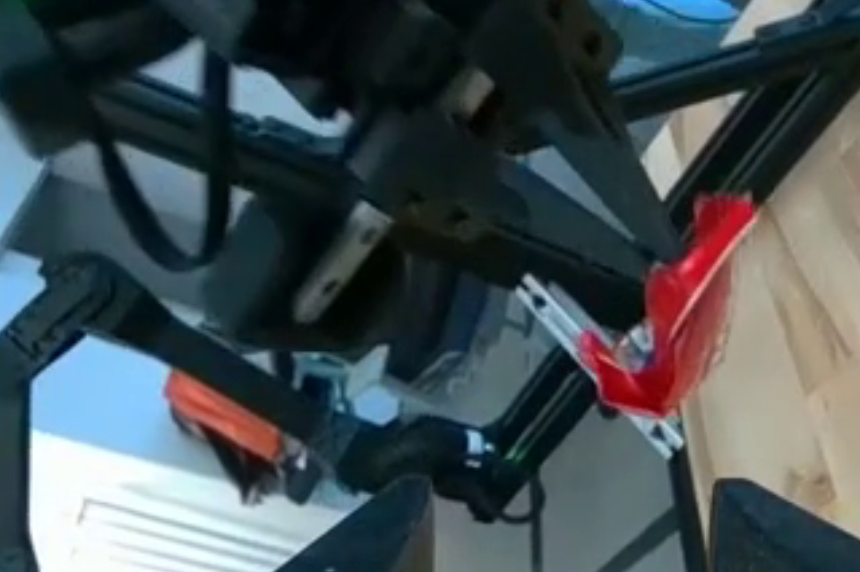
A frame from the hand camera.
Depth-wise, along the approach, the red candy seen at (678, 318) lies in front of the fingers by 8 centimeters.
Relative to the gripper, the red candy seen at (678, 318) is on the right.
